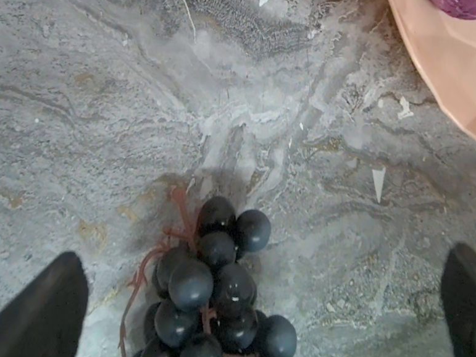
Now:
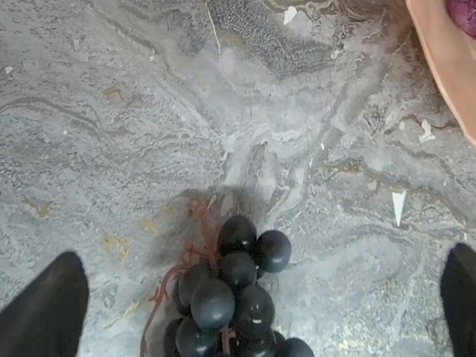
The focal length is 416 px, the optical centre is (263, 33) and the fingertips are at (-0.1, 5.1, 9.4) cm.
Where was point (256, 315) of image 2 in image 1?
[234, 293]
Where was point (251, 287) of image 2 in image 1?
[230, 266]
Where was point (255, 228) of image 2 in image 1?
[234, 209]
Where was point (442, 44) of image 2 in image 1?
[418, 20]
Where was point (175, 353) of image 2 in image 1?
[155, 336]
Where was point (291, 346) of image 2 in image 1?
[272, 323]
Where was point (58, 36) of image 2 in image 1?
[26, 23]
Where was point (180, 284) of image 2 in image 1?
[158, 268]
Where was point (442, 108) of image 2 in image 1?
[419, 85]
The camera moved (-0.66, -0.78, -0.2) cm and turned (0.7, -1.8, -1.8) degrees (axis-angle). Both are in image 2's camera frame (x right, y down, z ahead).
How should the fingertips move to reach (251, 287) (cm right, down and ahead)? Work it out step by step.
Match in image 1: (230, 266)
Lens distortion: small, but non-square pixels can throw off triangulation
Estimated depth ~ 18.7 cm
Right of the camera ~ -0.5 cm
Down from the camera ~ 10.6 cm
Offset = (right, down, depth) - fingertips = (-0.5, 10.6, 18.7) - (-0.1, 5.1, 9.4) = (-0.4, 5.5, 9.3) cm
Between the fingers? no
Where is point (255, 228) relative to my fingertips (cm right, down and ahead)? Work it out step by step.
Match in image 1: (234, 209)
Lens distortion: small, but non-square pixels can throw off triangulation
Estimated depth ~ 21.6 cm
Right of the camera ~ -0.4 cm
Down from the camera ~ 9.4 cm
Offset = (right, down, depth) - fingertips = (-0.4, 9.4, 21.6) - (-0.1, 5.1, 9.4) = (-0.3, 4.3, 12.2) cm
Between the fingers? no
